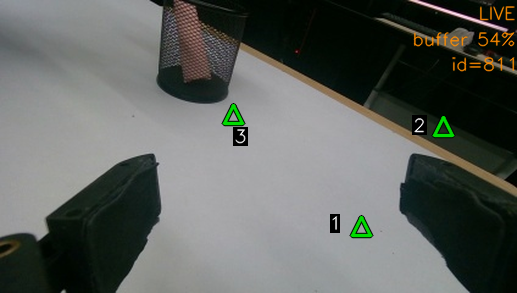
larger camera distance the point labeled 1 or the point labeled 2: the point labeled 2
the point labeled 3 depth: 11.4 inches
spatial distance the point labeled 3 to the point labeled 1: 6.6 inches
